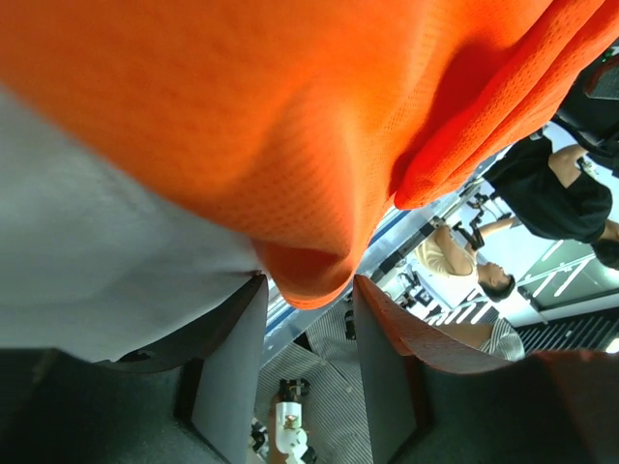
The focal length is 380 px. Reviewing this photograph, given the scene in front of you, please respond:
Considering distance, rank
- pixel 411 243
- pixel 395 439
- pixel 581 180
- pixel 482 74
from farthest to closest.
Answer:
pixel 581 180
pixel 411 243
pixel 482 74
pixel 395 439

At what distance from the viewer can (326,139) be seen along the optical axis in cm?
8.2

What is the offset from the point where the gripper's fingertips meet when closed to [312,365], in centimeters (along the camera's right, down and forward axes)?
(0.3, 31.1, 82.3)

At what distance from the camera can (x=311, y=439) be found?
902 millimetres

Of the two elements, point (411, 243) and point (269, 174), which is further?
point (411, 243)

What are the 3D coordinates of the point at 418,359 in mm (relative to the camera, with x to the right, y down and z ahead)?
(19, 22, 67)

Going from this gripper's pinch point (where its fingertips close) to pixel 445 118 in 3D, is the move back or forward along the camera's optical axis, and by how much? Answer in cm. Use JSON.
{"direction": "back", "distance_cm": 3.0}

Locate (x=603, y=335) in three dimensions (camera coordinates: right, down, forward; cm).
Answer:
(243.4, 81.8, 313.9)

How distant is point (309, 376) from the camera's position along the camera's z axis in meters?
0.960

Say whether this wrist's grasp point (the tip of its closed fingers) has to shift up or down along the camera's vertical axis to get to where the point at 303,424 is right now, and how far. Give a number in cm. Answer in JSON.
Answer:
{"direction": "down", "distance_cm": 43.4}

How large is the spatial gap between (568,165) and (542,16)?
76.49 inches

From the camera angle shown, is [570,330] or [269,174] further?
[570,330]

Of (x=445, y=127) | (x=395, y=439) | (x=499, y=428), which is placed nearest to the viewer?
(x=499, y=428)

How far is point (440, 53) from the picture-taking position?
90mm

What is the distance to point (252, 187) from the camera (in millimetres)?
79

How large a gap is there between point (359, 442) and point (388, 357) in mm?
947

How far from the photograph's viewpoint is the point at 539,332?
3715 millimetres

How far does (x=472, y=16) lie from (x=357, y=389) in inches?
38.19

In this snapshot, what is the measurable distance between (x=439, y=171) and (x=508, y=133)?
0.025 m

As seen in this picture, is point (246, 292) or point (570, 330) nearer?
point (246, 292)

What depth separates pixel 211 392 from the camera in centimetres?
6.8

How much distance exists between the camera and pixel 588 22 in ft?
0.272

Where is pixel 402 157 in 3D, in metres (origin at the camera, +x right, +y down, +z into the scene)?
(0.032, -0.029, 0.135)

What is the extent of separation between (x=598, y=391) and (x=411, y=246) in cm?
81.1

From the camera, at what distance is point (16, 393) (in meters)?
0.032

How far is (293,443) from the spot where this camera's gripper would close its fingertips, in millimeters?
761

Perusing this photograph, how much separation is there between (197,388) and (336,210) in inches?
2.25
